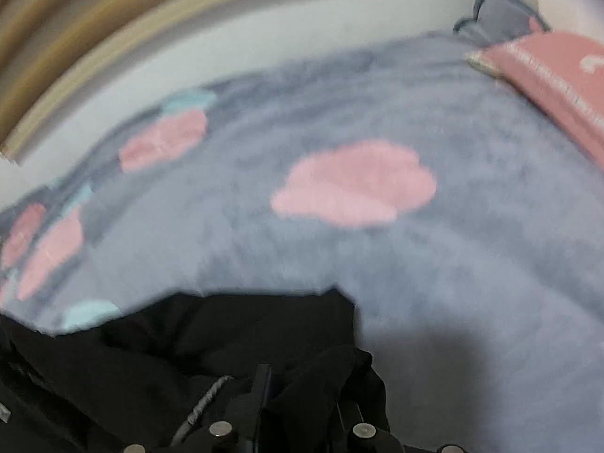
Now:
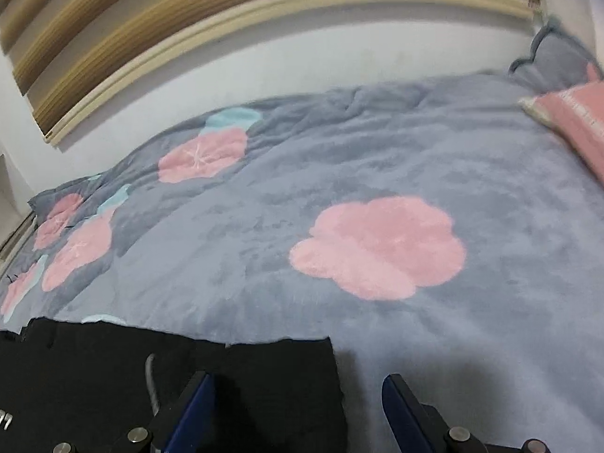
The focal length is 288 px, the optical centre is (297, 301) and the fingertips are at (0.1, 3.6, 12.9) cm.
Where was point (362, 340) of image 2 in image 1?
[360, 261]
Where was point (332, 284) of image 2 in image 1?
[319, 221]
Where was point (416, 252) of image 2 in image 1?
[390, 185]
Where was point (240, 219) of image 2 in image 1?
[214, 184]
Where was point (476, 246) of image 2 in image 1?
[443, 175]
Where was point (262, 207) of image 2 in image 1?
[234, 171]
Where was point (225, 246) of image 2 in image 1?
[205, 210]
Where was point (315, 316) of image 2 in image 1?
[309, 249]
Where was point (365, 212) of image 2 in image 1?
[335, 159]
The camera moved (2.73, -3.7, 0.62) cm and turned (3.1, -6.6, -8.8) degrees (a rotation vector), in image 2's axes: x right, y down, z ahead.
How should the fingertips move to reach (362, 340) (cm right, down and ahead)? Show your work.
Match in image 1: (360, 261)
Lens distortion: small
Without the rotation = (360, 261) rotated by (-3.1, 6.6, 8.8) degrees = (400, 289)
Shift in y = 289 - 340 = -51 px
Pixels from centre = 289 - 301 = -12 px
Depth = (focal length * move down - pixels from centre * move ahead) / shift = (288 * (-3.7) - (-12) * 0.62) / (-51) = (-1065.6 - (-7.44)) / (-51) = -1058.16 / (-51) = 20.7 cm
Right of the camera = (x - centre x) * depth / focal length = (362 - 297) * 20.7 / 288 = 4.7 cm
Down from the camera = (y - centre y) * depth / focal length = (340 - 301) * 20.7 / 288 = 2.8 cm
Offset = (right, down, depth) - fingertips = (4.7, 2.8, 20.7) - (0.1, 3.6, 12.9) = (4.6, -0.8, 7.8) cm
If I closed now, would that point be between the fingertips? no
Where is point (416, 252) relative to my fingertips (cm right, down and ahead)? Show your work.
Match in image 1: (390, 185)
Lens distortion: too large to triangulate
Depth ~ 23.0 cm
Right of the camera ~ 10.2 cm
Down from the camera ~ -4.2 cm
Offset = (right, down, depth) - fingertips = (10.2, -4.2, 23.0) - (0.1, 3.6, 12.9) = (10.1, -7.8, 10.1) cm
If I closed now, would that point be between the fingertips? no
